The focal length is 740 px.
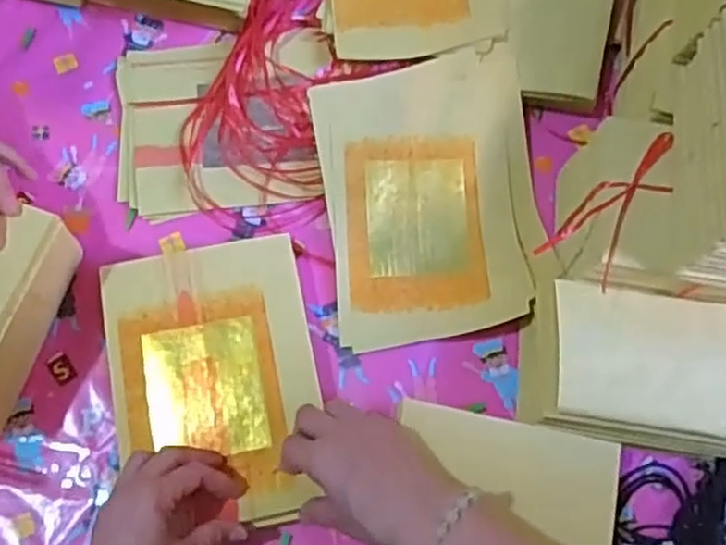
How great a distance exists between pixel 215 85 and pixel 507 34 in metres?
0.274

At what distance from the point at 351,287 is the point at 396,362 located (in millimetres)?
74

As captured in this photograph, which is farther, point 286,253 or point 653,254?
point 286,253

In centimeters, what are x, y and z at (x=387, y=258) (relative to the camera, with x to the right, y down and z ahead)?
(2.0, -1.3, 64.8)

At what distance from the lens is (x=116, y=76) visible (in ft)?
2.236

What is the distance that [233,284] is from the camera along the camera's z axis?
1.991ft

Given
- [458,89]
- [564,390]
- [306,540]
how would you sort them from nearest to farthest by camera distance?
[564,390] < [306,540] < [458,89]

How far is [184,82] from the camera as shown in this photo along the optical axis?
683 mm

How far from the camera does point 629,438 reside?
544 mm

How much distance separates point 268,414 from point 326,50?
34.9 cm

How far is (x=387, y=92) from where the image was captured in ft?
2.155

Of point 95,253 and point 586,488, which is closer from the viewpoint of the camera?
point 586,488

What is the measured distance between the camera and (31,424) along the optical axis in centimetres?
60.1

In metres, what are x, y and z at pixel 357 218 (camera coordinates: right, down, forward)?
(-0.006, -0.048, 0.649)

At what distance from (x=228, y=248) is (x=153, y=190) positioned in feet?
0.339

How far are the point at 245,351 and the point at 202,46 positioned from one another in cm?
30.9

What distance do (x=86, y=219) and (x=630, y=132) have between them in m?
0.467

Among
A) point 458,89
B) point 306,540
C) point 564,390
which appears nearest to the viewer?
point 564,390

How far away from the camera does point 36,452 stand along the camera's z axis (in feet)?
1.953

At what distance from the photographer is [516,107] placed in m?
0.670

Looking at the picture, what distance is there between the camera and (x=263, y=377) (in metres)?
0.589

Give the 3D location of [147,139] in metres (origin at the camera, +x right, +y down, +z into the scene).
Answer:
(-0.198, -0.122, 0.663)

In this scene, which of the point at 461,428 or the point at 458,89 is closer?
the point at 461,428
